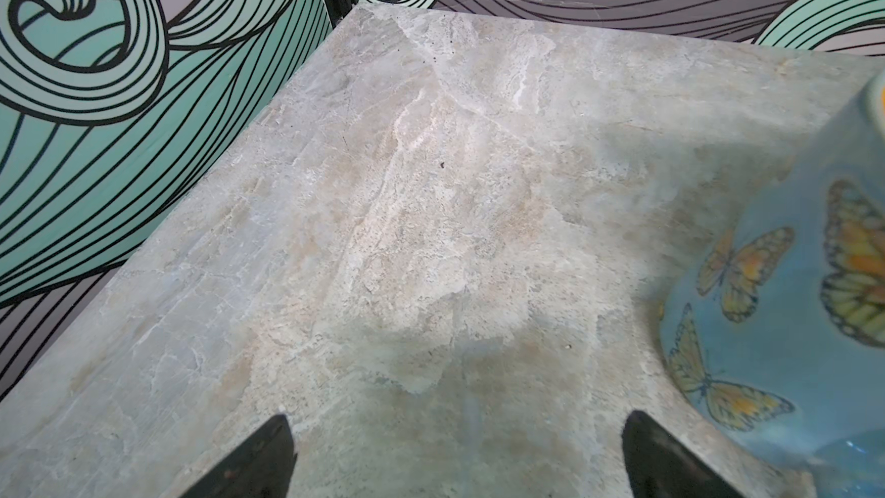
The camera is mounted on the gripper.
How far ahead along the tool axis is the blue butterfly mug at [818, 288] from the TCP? about 1.1 cm
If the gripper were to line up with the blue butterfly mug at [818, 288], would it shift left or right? right
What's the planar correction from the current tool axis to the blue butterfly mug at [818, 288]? 9.5 cm right and 3.5 cm up
